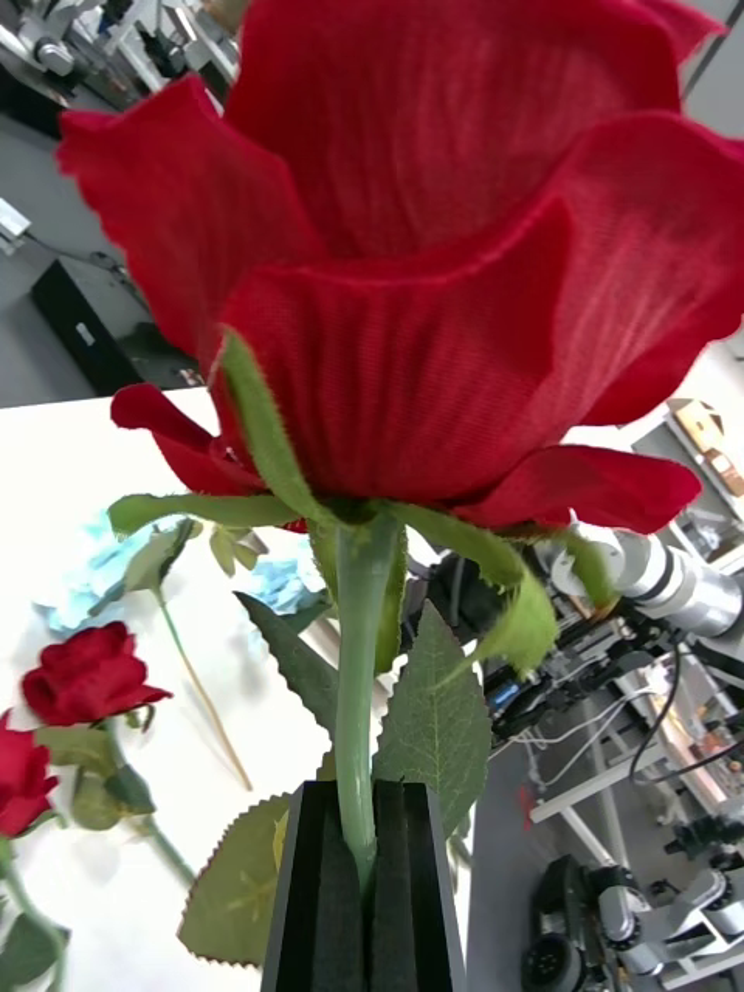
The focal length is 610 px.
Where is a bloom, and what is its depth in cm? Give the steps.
Pixel: (96, 673)
Endpoints: (78, 632), (105, 718)
Apparent size = √((105 - 78)² + (718 - 632)²) = 90 px
Physical size ≈ 6.3 cm
Distance = focal length · physical size / apparent size = 610 · 6.3 / 90 = 42.7 cm
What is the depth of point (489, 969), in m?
1.85
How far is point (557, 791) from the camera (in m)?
3.10
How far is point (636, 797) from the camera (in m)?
4.24
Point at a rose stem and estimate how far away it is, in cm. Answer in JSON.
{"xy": [210, 707], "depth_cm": 55.7}
